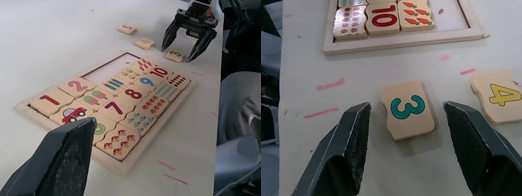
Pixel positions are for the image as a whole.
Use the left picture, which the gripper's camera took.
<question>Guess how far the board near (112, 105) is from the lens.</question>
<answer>24.9 centimetres</answer>
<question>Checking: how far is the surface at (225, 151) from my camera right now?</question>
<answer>45.0 centimetres</answer>
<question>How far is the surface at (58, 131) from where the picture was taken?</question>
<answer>7.7 centimetres</answer>
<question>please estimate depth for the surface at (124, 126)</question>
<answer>22.7 centimetres</answer>
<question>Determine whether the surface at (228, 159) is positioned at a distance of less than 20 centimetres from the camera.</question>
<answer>no</answer>
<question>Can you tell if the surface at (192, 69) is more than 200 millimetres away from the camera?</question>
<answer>yes</answer>
